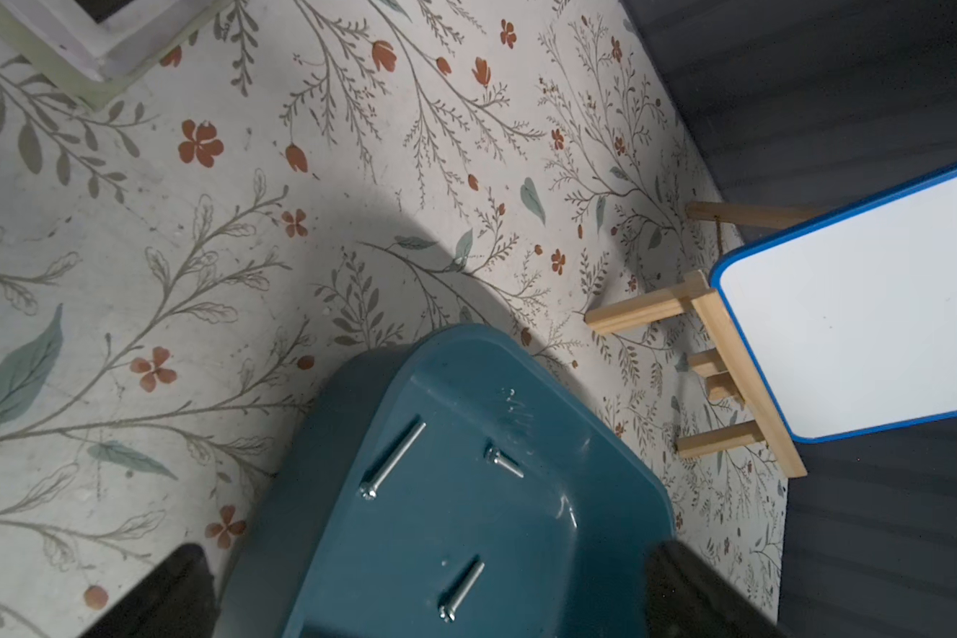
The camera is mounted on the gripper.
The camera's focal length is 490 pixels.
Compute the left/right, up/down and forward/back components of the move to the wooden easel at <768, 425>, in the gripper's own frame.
Right 24.8cm, down 15.1cm, forward 20.9cm
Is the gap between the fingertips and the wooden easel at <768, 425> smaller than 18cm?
No
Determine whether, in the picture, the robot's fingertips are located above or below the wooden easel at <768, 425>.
Below
